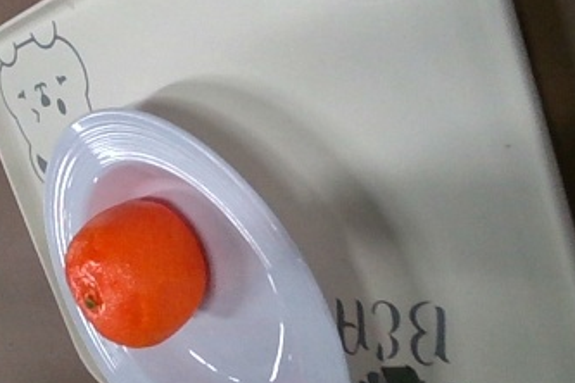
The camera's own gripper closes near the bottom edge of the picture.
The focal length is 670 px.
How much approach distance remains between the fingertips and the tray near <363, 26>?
Something like 9.1 centimetres.
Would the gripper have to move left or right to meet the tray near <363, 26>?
Right, that's it.
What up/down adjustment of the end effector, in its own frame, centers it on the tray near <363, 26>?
It's 8.9 centimetres up.
